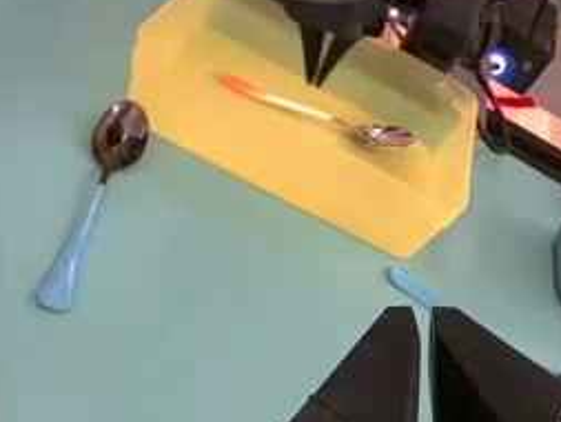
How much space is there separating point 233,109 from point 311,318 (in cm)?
15.0

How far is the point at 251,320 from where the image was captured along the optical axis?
44.3 cm

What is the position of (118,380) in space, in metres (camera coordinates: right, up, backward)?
(-0.082, -0.088, -0.383)

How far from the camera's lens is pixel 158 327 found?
0.416 metres

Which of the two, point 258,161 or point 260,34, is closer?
point 258,161

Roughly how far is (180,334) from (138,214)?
92 millimetres

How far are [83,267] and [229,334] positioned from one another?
0.298 ft

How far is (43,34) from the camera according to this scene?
0.561 m

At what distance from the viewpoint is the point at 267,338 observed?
438 mm

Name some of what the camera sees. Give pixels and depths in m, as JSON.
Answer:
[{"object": "yellow bin", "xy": [327, 181], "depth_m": 0.510}]

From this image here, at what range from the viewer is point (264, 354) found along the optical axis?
0.429 metres

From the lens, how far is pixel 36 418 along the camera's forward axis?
354 millimetres

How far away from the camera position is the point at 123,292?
425 mm

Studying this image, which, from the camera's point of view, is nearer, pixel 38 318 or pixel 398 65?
pixel 38 318

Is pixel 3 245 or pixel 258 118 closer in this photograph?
pixel 3 245

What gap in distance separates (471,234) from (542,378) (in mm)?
534

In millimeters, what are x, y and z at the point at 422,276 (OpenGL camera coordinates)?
(107, -49, -533)

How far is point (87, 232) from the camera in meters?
0.443
